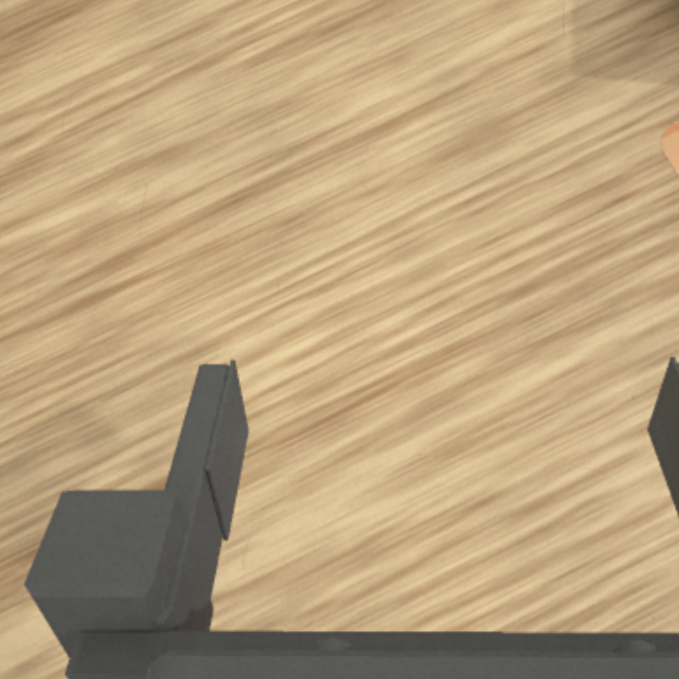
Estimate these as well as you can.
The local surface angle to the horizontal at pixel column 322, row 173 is 0°.
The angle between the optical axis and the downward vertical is 11°.
